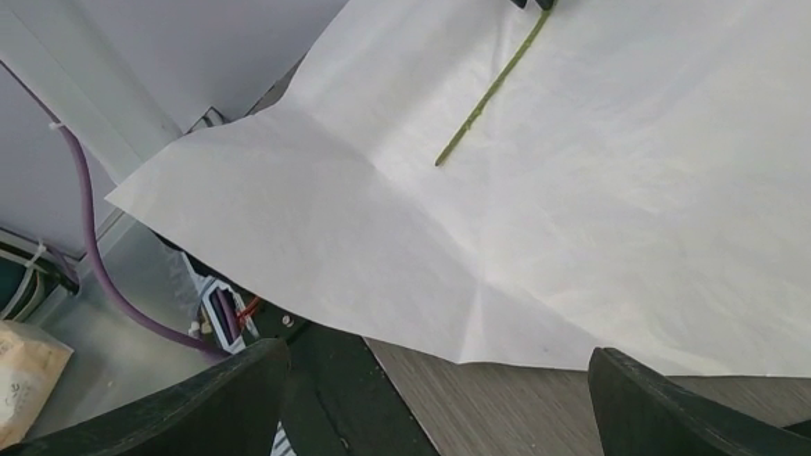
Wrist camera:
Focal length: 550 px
camera-to-paper at column 663, row 196 distance ... 381 millimetres
the paper at column 663, row 196 offset left or right of the jaws ... 155 millimetres to the right
